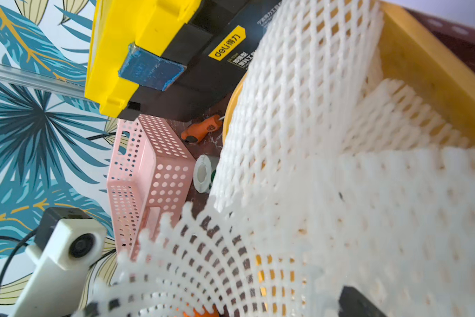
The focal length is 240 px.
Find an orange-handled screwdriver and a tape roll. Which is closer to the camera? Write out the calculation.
Orange-handled screwdriver: pixel (197, 131), depth: about 39.0 cm
Tape roll: pixel (206, 163), depth: about 34.7 cm
Comparison: 34.7 < 39.0
Closer: tape roll
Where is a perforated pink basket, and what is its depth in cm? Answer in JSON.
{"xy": [133, 183], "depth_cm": 70.6}
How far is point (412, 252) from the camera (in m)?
0.09
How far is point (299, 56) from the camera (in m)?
0.13
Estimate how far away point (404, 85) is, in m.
0.14
